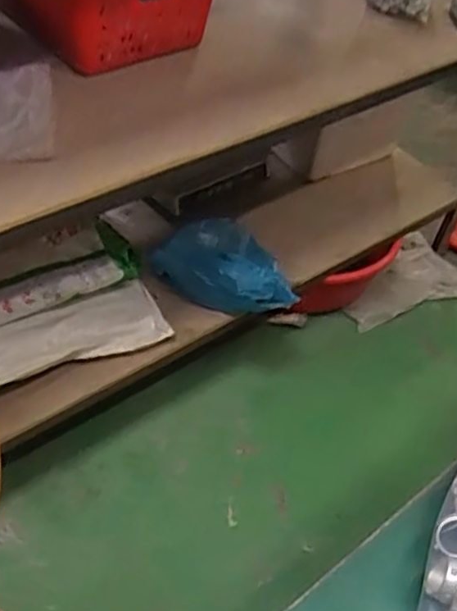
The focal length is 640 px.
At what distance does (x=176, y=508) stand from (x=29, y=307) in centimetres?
44.9

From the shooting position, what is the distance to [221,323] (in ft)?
4.002

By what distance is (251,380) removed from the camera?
4.569 ft

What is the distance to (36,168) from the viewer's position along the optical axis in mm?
854

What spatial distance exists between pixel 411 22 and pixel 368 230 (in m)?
0.371

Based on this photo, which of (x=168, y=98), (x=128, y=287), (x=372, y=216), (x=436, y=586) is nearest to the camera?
(x=436, y=586)

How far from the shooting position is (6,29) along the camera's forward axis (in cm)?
112.4

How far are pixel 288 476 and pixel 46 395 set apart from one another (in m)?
0.489

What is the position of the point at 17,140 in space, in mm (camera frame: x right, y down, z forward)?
(-285, -216, 891)

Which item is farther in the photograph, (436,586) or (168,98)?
(168,98)

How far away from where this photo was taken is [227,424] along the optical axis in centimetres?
128.5

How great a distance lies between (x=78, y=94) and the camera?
1.047m

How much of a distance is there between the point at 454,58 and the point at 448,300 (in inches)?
23.11

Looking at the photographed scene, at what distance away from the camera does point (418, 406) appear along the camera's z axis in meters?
1.363

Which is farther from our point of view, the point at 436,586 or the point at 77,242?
the point at 77,242

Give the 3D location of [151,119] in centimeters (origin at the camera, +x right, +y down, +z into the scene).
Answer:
(-12.0, -27.9, 104.1)

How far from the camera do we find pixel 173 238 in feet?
4.309

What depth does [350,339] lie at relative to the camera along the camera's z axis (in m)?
1.504

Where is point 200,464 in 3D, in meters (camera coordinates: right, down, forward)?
(-0.055, 0.309, 1.202)

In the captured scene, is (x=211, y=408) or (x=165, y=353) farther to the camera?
(x=211, y=408)

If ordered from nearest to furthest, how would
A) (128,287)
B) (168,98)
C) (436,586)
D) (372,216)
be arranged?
(436,586) → (168,98) → (128,287) → (372,216)

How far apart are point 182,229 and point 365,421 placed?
1.783ft

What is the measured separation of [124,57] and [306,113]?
1.123 ft
